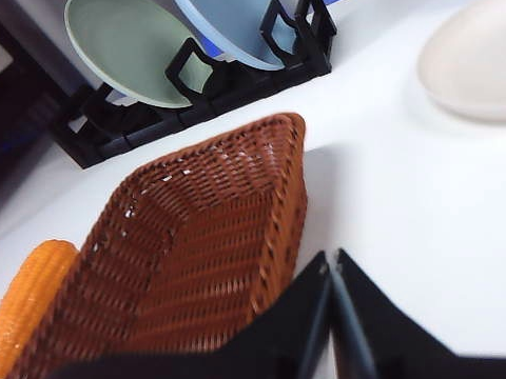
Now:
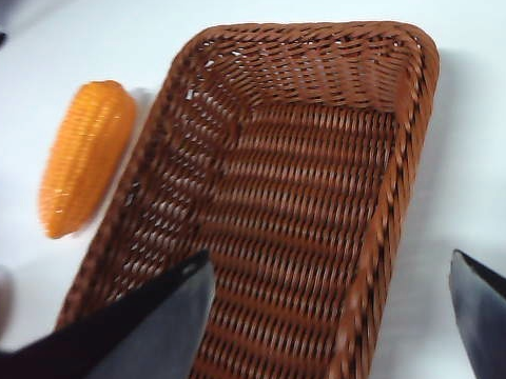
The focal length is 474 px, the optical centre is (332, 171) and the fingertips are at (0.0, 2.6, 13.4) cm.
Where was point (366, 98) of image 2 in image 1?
[267, 180]
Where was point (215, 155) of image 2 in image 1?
[151, 259]
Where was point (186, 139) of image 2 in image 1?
[123, 246]
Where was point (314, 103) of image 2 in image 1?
[231, 200]
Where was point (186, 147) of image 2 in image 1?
[123, 252]
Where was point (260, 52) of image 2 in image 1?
[184, 170]
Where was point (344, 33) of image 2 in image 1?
[240, 130]
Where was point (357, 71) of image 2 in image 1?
[256, 158]
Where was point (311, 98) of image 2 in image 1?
[227, 196]
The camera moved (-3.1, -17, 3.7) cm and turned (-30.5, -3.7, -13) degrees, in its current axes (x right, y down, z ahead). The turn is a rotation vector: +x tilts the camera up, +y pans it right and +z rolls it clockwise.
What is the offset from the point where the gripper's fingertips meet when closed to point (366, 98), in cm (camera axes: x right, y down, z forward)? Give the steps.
Match in image 1: (267, 180)
Lens distortion: small
With the camera's turn undone = (267, 180) rotated by (30.5, 3.7, 13) degrees = (322, -108)
Shift in y = -108 - 98 = -206 px
Pixels from centre = -108 - 171 = -279 px
Depth = (focal length * move down - pixels from centre * move ahead) / shift = (474 * (-17) - (-279) * 3.7) / (-206) = (-8058 - (-1032.3)) / (-206) = -7025.7 / (-206) = 34.1 cm
Right of the camera = (x - centre x) * depth / focal length = (366 - 332) * 34.1 / 474 = 2.4 cm
Down from the camera = (y - centre y) * depth / focal length = (98 - 171) * 34.1 / 474 = -5.3 cm
Offset = (right, down, depth) - fingertips = (2.4, -5.3, 34.1) - (0.0, 2.6, 13.4) = (2.4, -7.9, 20.7) cm
Between the fingers? no
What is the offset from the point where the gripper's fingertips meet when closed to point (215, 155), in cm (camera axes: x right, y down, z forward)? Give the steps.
Match in image 1: (151, 259)
Lens distortion: small
With the camera's turn undone = (151, 259) rotated by (30.5, 3.7, 13) degrees = (189, -41)
Shift in y = -41 - 155 = -196 px
Pixels from centre = -41 - 171 = -212 px
Depth = (focal length * move down - pixels from centre * move ahead) / shift = (474 * (-17) - (-212) * 3.7) / (-196) = (-8058 - (-784.4)) / (-196) = -7273.6 / (-196) = 37.1 cm
Right of the camera = (x - centre x) * depth / focal length = (215 - 332) * 37.1 / 474 = -9.2 cm
Down from the camera = (y - centre y) * depth / focal length = (155 - 171) * 37.1 / 474 = -1.3 cm
Offset = (right, down, depth) - fingertips = (-9.2, -1.3, 37.1) - (0.0, 2.6, 13.4) = (-9.2, -3.9, 23.7) cm
Between the fingers? no
